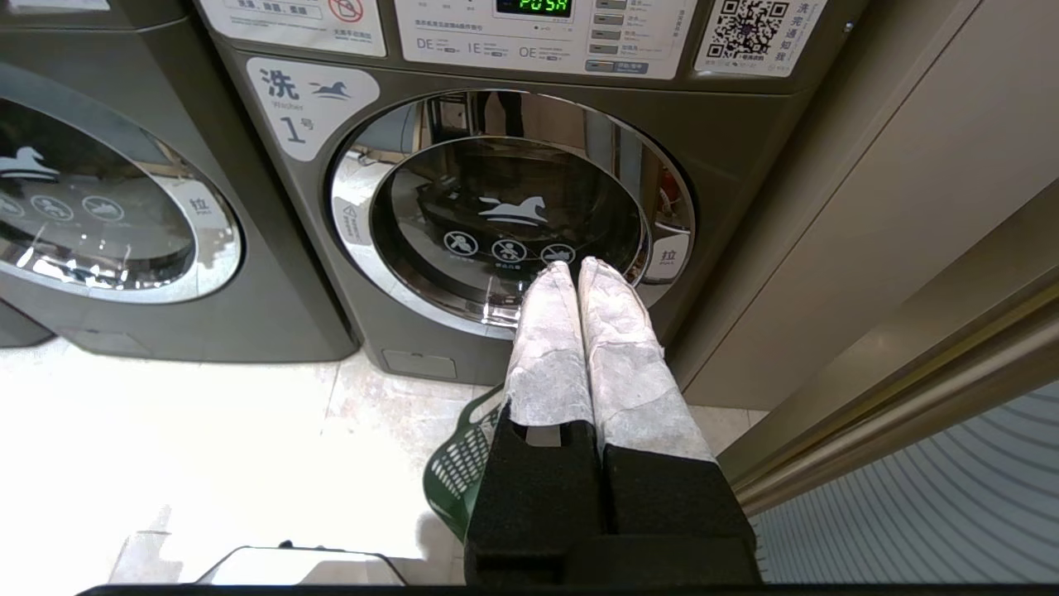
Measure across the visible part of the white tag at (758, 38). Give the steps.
Real size ≈ 10.0 cm
Edge pixels: (703, 38), (807, 38)
Size in the image = 807 - 703 = 104 px
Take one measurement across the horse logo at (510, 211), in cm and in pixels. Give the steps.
Real size ≈ 8.1 cm
Edge pixels: (479, 212), (537, 211)
Size in the image = sqrt((537 - 479)^2 + (212 - 211)^2) = 58 px
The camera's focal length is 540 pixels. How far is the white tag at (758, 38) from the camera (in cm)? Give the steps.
Distance = focal length * real size / size in the image = 540 * 10.0 / 104 = 51.9 cm
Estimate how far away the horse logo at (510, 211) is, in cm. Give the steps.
Distance = focal length * real size / size in the image = 540 * 8.1 / 58 = 75.4 cm
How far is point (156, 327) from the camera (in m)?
1.114
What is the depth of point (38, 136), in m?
0.704
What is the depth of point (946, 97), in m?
0.539
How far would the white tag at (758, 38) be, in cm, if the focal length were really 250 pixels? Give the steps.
Distance = focal length * real size / size in the image = 250 * 10.0 / 104 = 24.0 cm
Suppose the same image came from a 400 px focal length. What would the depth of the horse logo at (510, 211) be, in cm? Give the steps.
Distance = focal length * real size / size in the image = 400 * 8.1 / 58 = 55.9 cm
